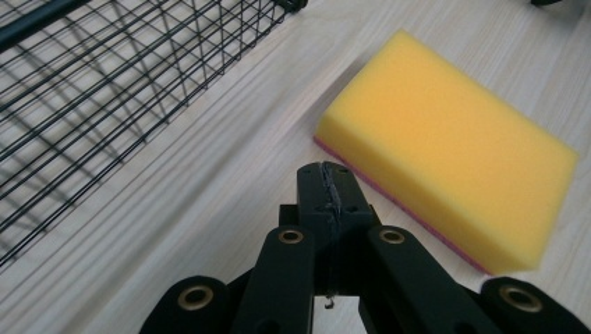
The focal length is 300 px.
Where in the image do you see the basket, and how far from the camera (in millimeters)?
(105, 84), 138 millimeters

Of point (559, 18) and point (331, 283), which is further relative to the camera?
point (559, 18)

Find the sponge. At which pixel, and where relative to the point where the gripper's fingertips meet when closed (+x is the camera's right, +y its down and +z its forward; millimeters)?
[446, 146], offset (58, -17, 22)

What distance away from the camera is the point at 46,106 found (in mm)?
143

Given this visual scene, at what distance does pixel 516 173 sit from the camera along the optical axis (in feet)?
0.444

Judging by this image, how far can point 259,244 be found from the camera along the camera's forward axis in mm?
136

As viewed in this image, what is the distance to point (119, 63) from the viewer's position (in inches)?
6.18

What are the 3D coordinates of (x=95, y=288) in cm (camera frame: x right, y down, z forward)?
(-8.0, 4.9, 12.0)

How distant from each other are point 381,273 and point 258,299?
0.027 metres

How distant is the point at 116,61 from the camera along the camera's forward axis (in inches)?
6.19

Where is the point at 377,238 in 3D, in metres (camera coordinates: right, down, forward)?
(0.019, 0.017, 0.071)

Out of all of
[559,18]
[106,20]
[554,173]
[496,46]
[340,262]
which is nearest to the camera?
[340,262]

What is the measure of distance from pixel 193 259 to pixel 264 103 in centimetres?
8.6

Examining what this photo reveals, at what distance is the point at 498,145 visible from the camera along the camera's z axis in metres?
0.140

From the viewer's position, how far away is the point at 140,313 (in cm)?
12.0

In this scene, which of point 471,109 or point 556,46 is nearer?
point 471,109

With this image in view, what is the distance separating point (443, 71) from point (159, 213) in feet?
0.502

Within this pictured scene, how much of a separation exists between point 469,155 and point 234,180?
4.25 inches

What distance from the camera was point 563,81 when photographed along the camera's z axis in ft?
0.674
